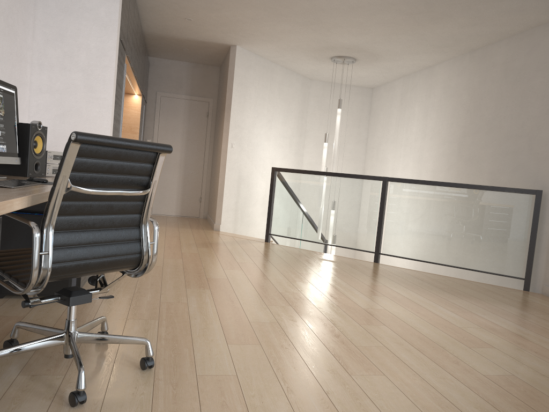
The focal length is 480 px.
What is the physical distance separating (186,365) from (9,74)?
7.56 ft

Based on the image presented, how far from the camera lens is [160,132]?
325 inches

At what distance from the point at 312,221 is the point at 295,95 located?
3175 mm

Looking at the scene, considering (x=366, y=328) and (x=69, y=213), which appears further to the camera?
(x=366, y=328)

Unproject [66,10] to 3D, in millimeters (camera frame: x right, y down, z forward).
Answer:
(-1579, -1486, 3615)

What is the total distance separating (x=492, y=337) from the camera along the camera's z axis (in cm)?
306

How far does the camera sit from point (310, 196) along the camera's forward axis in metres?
6.00

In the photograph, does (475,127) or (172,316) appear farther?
(475,127)

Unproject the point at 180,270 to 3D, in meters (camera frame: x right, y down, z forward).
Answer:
(-0.82, 0.56, 4.16)

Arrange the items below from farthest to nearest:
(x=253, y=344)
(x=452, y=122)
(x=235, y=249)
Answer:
1. (x=452, y=122)
2. (x=235, y=249)
3. (x=253, y=344)

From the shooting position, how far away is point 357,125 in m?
9.00

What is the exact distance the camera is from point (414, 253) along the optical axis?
17.4 feet

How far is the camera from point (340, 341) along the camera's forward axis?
8.86ft

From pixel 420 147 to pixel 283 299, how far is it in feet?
14.6

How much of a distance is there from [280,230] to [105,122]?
120 inches

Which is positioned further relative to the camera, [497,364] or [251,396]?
[497,364]

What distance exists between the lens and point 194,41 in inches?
270

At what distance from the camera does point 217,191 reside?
7.12 m

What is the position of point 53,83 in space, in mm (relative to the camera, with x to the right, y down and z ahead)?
(-1692, -938, 3639)

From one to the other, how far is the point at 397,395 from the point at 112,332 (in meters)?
1.47

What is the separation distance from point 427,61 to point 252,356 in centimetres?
565

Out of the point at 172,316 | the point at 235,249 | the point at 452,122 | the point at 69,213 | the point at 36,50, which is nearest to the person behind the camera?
the point at 69,213

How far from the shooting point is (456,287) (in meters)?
4.53
